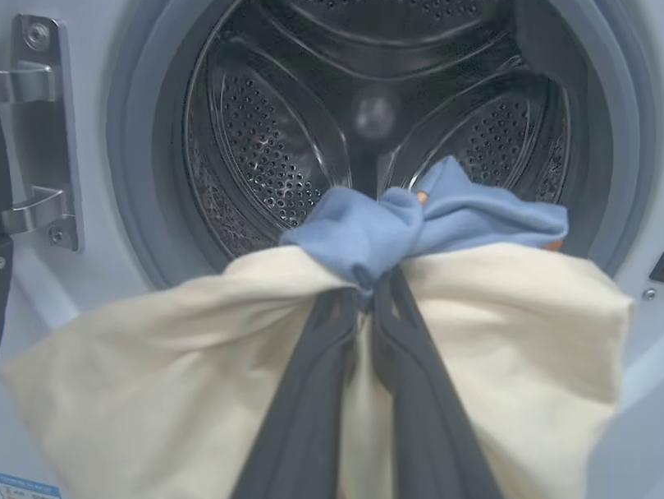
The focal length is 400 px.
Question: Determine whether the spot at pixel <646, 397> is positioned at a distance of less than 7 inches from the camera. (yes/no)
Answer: No

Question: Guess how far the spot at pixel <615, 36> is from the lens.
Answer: 7.3 inches

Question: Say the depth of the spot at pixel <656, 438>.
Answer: 12.2 inches

